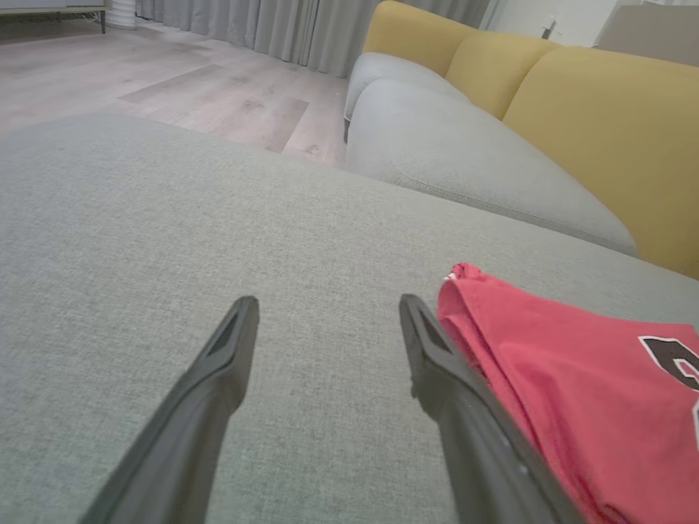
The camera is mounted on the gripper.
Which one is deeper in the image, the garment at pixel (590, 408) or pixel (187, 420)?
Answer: the garment at pixel (590, 408)
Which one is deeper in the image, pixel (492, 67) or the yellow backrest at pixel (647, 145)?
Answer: pixel (492, 67)
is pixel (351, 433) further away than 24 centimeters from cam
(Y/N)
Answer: N
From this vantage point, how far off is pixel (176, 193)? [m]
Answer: 0.285 meters
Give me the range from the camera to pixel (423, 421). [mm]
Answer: 187 millimeters
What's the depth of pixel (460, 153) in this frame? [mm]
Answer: 734 millimeters
